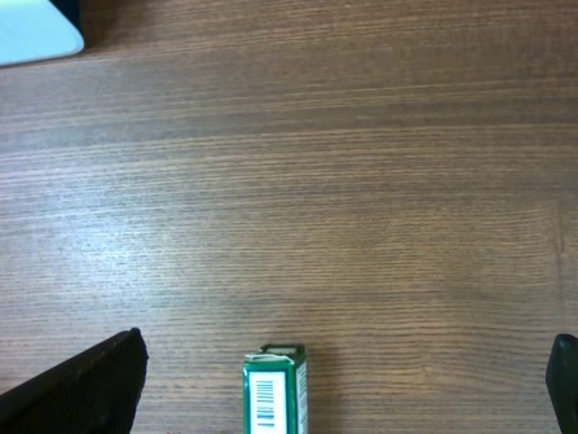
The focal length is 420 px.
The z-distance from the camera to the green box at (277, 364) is 20.3 centimetres.
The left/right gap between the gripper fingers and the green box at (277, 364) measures 3.4 centimetres to the left.
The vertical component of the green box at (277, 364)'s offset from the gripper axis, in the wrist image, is 8.5 centimetres down.
